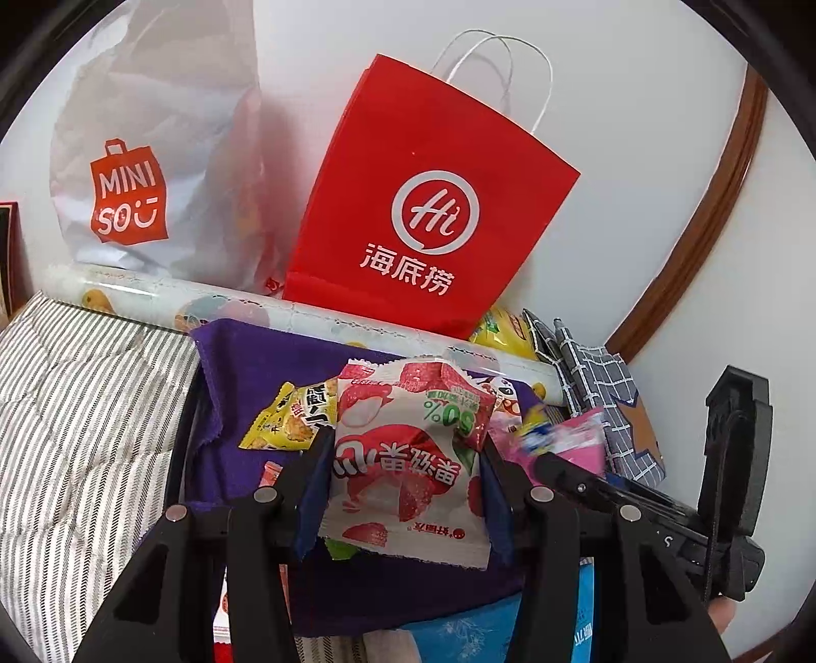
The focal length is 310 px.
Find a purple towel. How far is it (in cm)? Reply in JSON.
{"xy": [366, 592], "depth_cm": 13.8}
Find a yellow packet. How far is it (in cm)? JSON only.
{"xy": [299, 413], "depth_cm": 17.6}
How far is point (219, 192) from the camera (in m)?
0.194
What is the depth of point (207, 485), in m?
0.141
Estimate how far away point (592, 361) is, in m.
0.472
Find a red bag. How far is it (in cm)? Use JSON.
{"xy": [434, 196], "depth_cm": 25.9}
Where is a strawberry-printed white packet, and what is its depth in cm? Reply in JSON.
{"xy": [412, 419], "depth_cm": 9.8}
